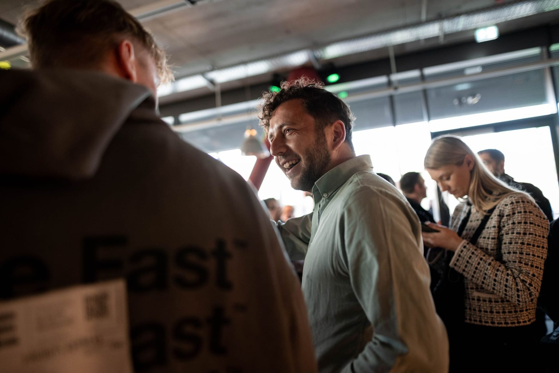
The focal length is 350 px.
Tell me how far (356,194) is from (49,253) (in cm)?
82

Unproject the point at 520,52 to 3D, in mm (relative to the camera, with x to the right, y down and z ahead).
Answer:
(3910, -2173, 5645)

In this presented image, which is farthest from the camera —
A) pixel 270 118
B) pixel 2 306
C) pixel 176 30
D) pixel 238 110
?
pixel 238 110

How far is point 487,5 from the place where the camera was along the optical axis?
4.73 m

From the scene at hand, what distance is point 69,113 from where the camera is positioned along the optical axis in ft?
1.31

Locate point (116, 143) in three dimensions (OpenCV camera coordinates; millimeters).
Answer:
(-218, -58, 467)

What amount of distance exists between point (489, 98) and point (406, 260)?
617cm

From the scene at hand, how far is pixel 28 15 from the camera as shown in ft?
2.45

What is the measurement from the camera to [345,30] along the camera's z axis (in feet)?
16.9

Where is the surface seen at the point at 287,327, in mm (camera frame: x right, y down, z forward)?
(13, 217, 537)

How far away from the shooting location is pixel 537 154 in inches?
206

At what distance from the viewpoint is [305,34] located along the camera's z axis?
522 cm

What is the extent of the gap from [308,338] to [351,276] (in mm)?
424

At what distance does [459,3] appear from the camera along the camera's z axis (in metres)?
4.66

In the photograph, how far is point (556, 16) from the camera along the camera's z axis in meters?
5.34

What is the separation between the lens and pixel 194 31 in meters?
4.95

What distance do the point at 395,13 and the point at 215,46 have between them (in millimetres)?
2675

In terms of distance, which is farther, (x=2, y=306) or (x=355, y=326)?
(x=355, y=326)

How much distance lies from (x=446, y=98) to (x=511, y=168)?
169cm

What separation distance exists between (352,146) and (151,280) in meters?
1.26

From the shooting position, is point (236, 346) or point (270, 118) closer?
point (236, 346)

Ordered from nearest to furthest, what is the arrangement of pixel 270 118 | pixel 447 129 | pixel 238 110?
1. pixel 270 118
2. pixel 447 129
3. pixel 238 110

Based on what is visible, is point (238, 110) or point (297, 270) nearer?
point (297, 270)
